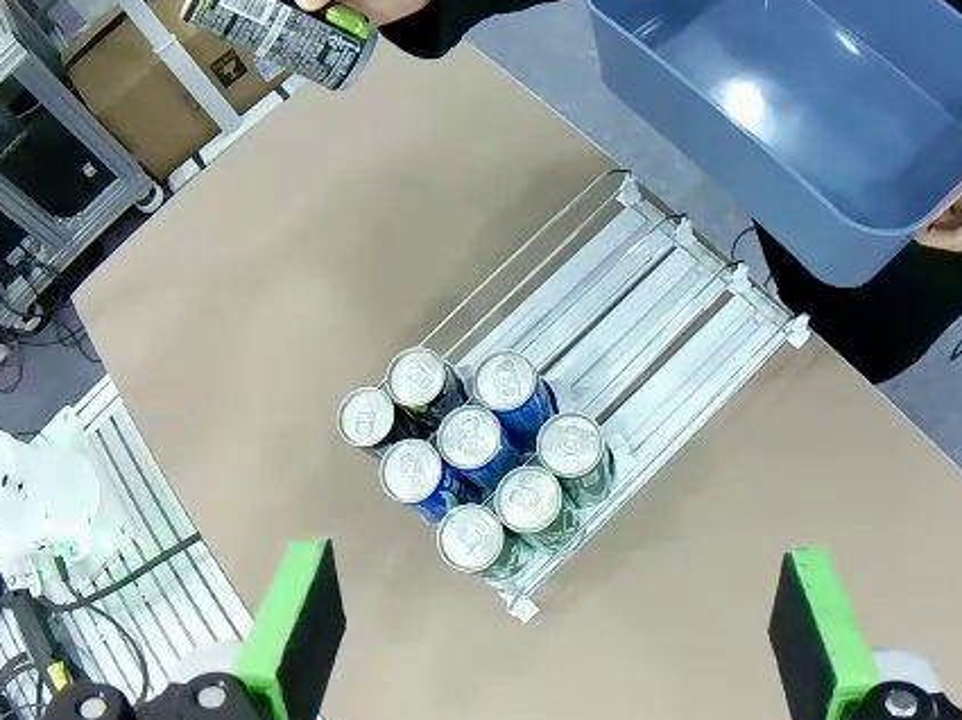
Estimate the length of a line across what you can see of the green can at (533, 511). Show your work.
True size ≈ 4.9 cm
Opposite edges: (514, 531), (560, 485)
Apparent size = √((560 - 514)² + (531 - 485)²) = 65 px
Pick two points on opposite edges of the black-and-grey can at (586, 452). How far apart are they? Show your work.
True size ≈ 4.6 cm
Opposite edges: (556, 475), (605, 438)
Apparent size = √((605 - 556)² + (475 - 438)²) = 61 px
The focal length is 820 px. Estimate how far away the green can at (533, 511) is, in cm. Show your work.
Distance from the camera = focal length × true size / apparent size = 820 × 4.9 / 65 = 61.8 cm
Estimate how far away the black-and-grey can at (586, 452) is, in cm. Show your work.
Distance from the camera = focal length × true size / apparent size = 820 × 4.6 / 61 = 61.8 cm
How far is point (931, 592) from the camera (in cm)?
64.8
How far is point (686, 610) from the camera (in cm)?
68.4
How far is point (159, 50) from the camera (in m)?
1.724
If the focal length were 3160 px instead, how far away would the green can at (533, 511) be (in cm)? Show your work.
Distance from the camera = focal length × true size / apparent size = 3160 × 4.9 / 65 = 238.2 cm
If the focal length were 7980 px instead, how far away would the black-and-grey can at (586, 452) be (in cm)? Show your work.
Distance from the camera = focal length × true size / apparent size = 7980 × 4.6 / 61 = 601.8 cm
